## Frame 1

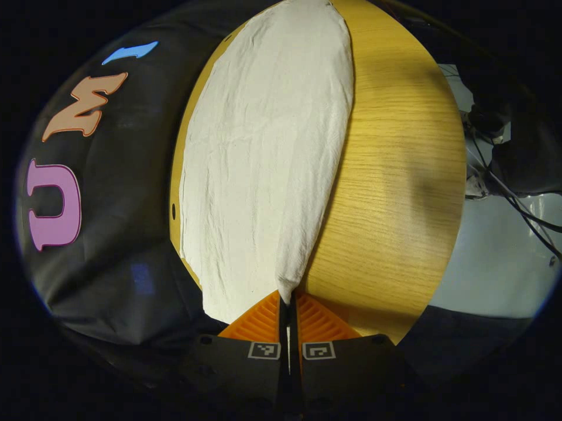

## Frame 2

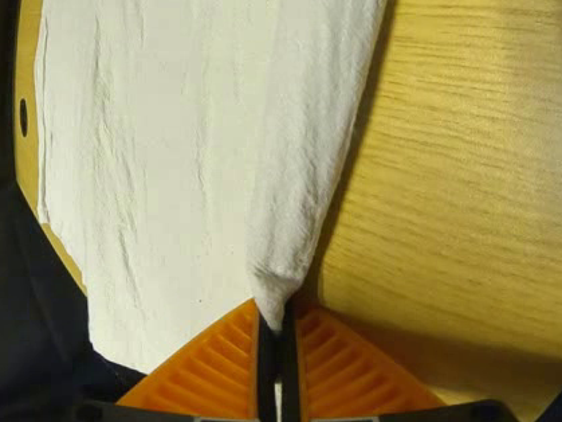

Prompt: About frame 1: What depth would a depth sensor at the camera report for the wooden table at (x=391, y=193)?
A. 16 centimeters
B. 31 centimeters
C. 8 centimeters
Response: C

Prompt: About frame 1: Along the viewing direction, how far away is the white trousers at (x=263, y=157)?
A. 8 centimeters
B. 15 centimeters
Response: B

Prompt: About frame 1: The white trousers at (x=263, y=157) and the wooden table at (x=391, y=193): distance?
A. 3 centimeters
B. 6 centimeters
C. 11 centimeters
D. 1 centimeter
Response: C

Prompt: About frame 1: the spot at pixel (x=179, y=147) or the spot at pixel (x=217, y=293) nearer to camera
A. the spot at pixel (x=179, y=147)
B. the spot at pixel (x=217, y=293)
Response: B

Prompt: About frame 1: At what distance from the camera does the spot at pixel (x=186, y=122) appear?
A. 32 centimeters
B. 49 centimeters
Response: B

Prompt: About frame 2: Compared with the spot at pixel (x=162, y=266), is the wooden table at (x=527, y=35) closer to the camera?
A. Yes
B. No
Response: A

